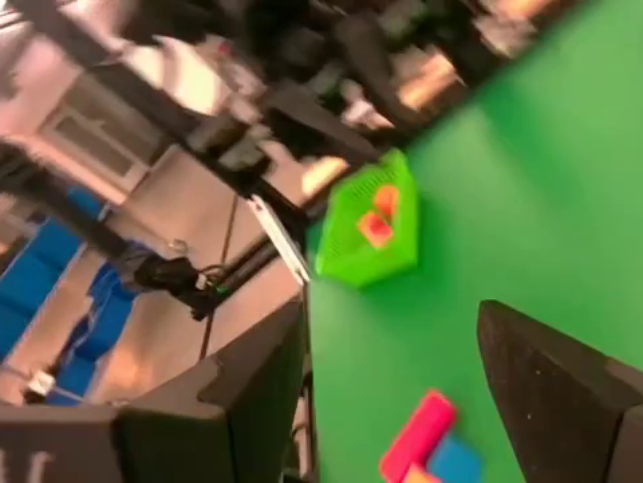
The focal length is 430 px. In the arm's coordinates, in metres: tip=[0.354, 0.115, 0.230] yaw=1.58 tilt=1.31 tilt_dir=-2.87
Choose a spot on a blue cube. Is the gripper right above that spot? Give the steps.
Blue cube: pixel (445, 460)
Where the gripper would land: below the image
Gap right in the image ≈ -0.121 m
Gap up in the image ≈ 0.058 m
Image right, in the arm's axes = (cos(yaw), sin(yaw)) = (cos(1.58), sin(1.58)) = (-0.009, 1.000)
Image up, in the arm's axes = (-sin(yaw), cos(yaw)) = (-1.000, -0.009)
Move = gap right × image right + gap up × image up = -0.121 × (-0.009, 1.000) + 0.058 × (-1.000, -0.009) = (-0.057, -0.122) m
New position = tip + move = (0.354, 0.115) + (-0.057, -0.122) = (0.297, -0.007) m
Distance to move = √((-0.057)² + (-0.122)²) = 0.135 m
Lined up (within 0.02 m)? 0.135 ≥ 0.02, so no
